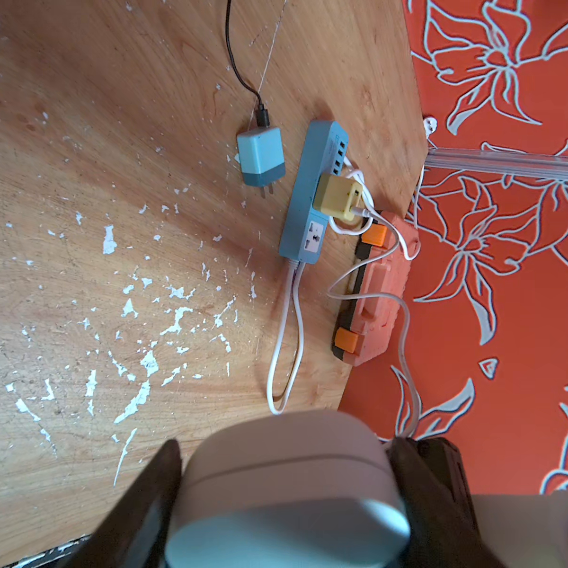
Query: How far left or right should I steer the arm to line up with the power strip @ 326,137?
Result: right 51 mm
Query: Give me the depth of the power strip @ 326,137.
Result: 368 mm
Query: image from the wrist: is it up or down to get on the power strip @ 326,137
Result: up
